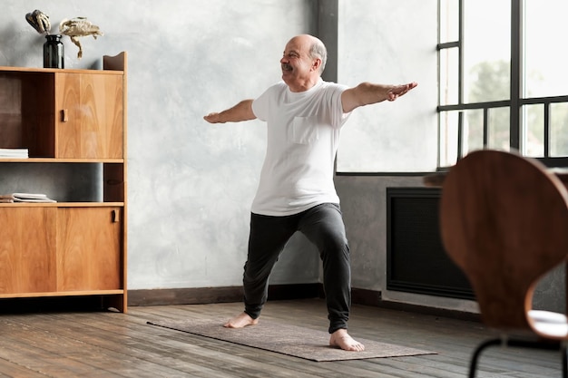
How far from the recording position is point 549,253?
1940 millimetres

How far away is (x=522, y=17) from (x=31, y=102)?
2943 mm

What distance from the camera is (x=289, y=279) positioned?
22.1ft

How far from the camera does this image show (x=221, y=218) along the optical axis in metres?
6.46

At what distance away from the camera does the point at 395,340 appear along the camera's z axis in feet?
15.8

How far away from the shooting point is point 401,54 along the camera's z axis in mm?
6609

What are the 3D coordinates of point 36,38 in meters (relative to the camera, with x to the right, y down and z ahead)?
(-1.49, -0.91, 5.84)

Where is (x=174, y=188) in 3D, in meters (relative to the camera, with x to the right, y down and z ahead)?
(-0.71, -0.01, 6.27)

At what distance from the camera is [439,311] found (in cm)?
578

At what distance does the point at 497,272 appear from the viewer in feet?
6.57

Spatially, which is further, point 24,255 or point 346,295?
point 24,255

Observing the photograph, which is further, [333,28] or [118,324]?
[333,28]

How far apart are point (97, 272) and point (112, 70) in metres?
1.23

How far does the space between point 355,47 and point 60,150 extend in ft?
7.15

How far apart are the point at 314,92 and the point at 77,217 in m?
1.82

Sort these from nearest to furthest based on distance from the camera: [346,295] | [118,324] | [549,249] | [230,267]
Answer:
[549,249], [346,295], [118,324], [230,267]

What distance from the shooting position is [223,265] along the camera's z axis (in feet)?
21.2

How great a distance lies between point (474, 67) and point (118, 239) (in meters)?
2.45

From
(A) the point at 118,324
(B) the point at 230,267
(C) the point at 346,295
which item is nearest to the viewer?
(C) the point at 346,295

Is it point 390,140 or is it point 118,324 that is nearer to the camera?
point 118,324

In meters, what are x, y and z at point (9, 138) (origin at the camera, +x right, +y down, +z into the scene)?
(-1.63, -0.30, 5.78)

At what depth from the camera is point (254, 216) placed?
4758mm

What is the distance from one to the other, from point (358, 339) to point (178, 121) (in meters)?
2.18
